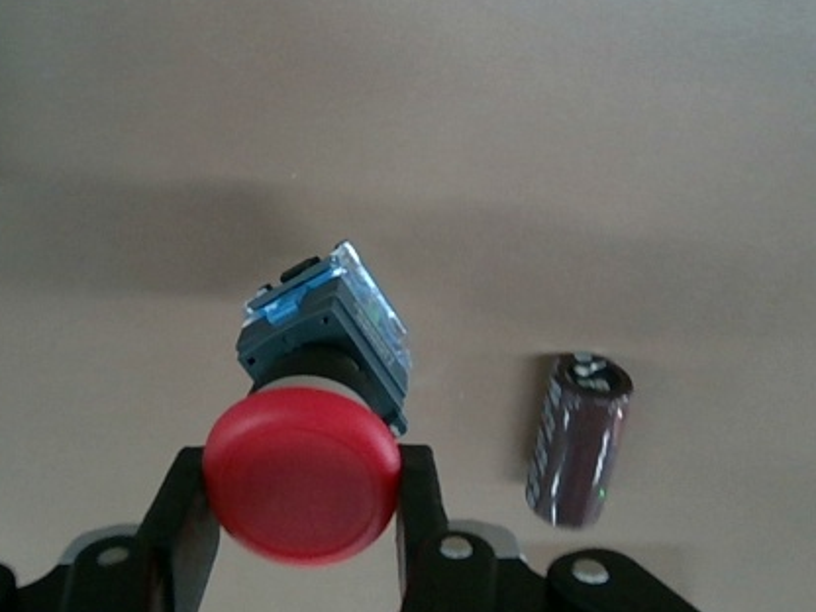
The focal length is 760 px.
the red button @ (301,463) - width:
3.7cm
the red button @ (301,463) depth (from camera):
14.2cm
